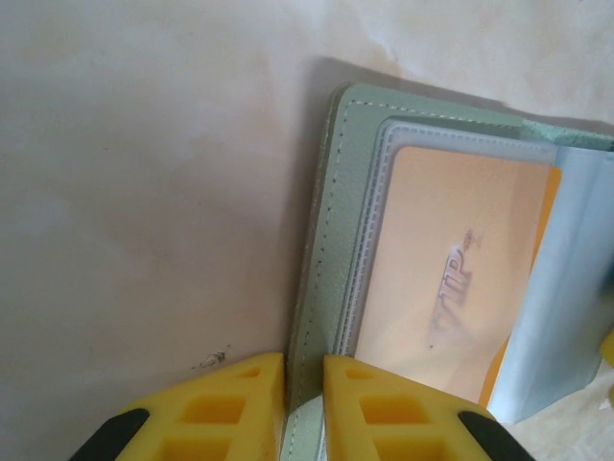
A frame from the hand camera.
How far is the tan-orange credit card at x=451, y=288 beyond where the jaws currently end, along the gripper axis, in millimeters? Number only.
18
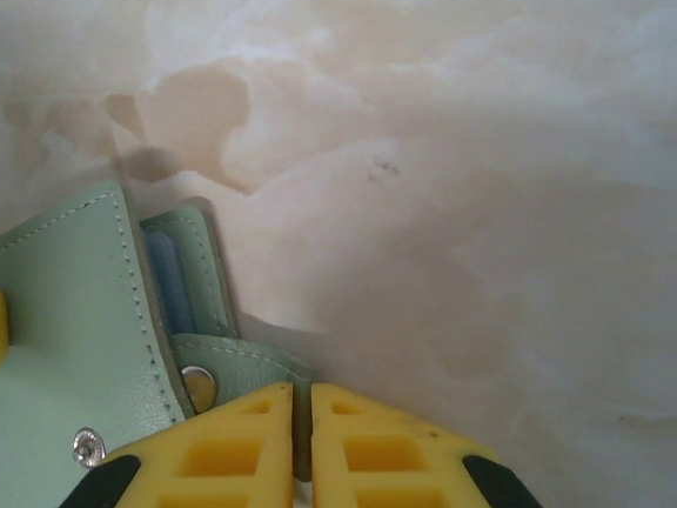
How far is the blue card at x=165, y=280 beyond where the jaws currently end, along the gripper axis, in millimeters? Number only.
19
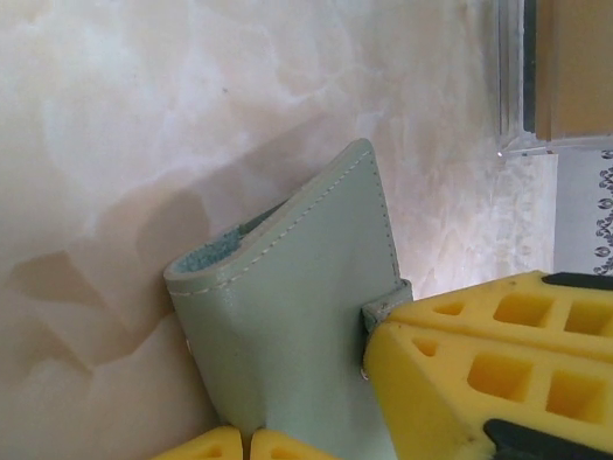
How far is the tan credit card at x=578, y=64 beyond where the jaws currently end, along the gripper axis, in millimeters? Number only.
208
